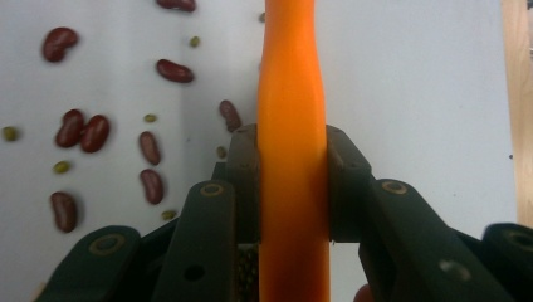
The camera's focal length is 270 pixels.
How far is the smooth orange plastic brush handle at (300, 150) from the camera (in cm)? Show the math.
Physical size ~ 1.8 cm
Endpoints: (258, 151), (326, 150)
Apparent size = sqrt((326 - 258)**2 + (151 - 150)**2) = 68 px
Depth = focal length * physical size / apparent size = 270 * 1.8 / 68 = 7.1 cm
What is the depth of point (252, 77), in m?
0.143
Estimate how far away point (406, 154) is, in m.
0.191
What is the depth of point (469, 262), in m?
0.044
